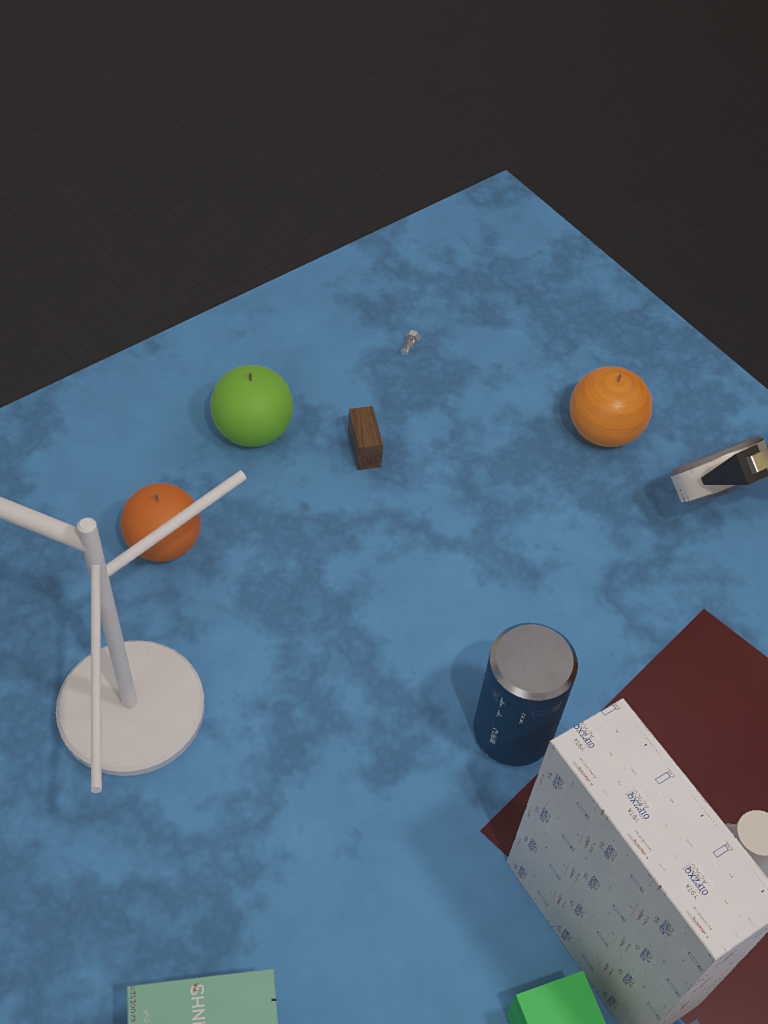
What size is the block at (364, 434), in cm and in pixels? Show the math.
Physical size ≈ 5.7 cm
Edges: (358, 408), (372, 467)
Size in pixels = √((372 - 358)² + (467 - 408)²) = 61 px
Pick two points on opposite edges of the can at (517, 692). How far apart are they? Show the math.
Physical size ≈ 6.3 cm
Edges: (483, 681), (564, 708)
Size in pixels = √((564 - 483)² + (708 - 681)²) = 85 px
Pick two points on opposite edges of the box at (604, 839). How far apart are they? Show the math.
Physical size ≈ 18.5 cm
Edges: (542, 763), (719, 982)
Size in pixels = √((719 - 542)² + (982 - 763)²) = 282 px
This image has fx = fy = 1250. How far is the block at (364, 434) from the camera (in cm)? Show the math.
Distance from the camera = focal length · physical size / size in pixels = 1250 · 5.7 / 61 = 116.8 cm
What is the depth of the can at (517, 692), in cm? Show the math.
Distance from the camera = focal length · physical size / size in pixels = 1250 · 6.3 / 85 = 92.6 cm
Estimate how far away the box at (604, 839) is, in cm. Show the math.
Distance from the camera = focal length · physical size / size in pixels = 1250 · 18.5 / 282 = 82.0 cm
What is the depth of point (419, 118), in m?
2.637
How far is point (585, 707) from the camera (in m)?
1.044
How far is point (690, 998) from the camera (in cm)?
81.9
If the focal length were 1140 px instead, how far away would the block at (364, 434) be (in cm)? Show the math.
Distance from the camera = focal length · physical size / size in pixels = 1140 · 5.7 / 61 = 106.5 cm
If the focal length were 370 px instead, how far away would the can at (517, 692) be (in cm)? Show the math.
Distance from the camera = focal length · physical size / size in pixels = 370 · 6.3 / 85 = 27.4 cm
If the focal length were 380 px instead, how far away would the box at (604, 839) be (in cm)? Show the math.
Distance from the camera = focal length · physical size / size in pixels = 380 · 18.5 / 282 = 24.9 cm
